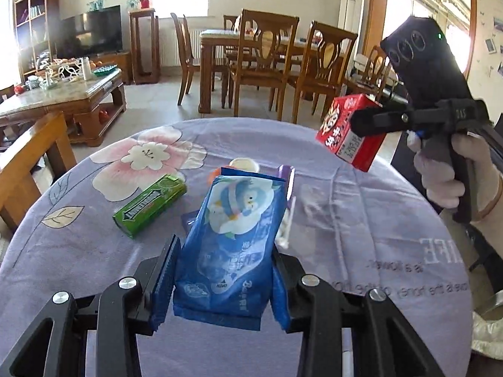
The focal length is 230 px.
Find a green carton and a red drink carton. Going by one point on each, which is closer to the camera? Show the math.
Green carton: pixel (140, 212), depth ≈ 20.6 cm
Red drink carton: pixel (358, 151), depth ≈ 13.8 cm
Comparison: 13.8 < 20.6
Closer to the camera: red drink carton
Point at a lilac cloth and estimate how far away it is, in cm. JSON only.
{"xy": [362, 230], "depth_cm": 21.5}
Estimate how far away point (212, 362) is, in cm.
12.3
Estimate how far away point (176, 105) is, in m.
2.253
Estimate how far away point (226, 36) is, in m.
1.619
